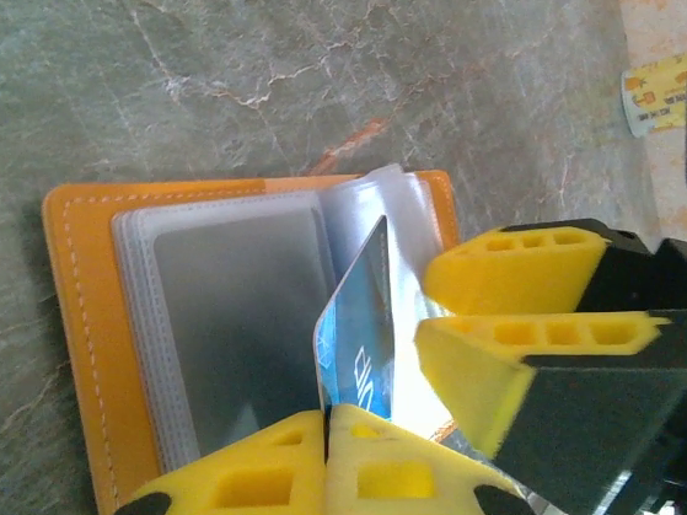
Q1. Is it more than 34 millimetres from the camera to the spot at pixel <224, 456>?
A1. yep

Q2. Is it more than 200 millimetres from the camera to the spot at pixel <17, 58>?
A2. nope

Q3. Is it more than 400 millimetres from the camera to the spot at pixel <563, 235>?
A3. nope

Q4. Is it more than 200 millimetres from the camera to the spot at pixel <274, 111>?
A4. nope

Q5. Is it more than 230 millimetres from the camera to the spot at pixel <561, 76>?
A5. yep

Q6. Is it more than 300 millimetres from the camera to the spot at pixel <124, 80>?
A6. nope

